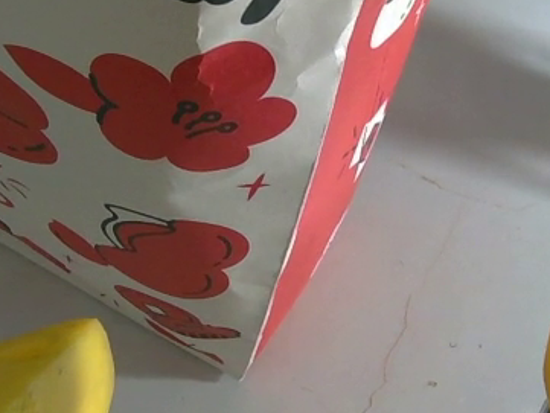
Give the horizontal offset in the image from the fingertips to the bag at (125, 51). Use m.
For the bag at (125, 51): 0.040 m left.
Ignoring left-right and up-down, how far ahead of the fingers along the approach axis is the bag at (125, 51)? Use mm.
Around 44 mm to go.
